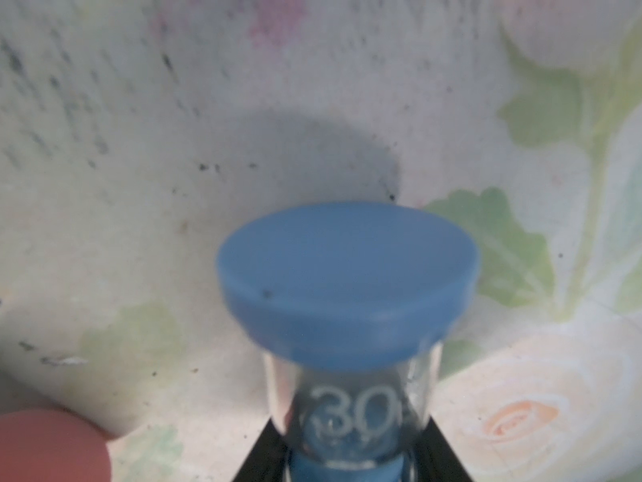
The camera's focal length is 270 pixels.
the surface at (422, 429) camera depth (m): 0.065
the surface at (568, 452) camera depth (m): 0.115
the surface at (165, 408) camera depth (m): 0.097
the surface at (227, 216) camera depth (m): 0.072
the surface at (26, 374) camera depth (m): 0.090
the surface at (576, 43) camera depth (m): 0.058
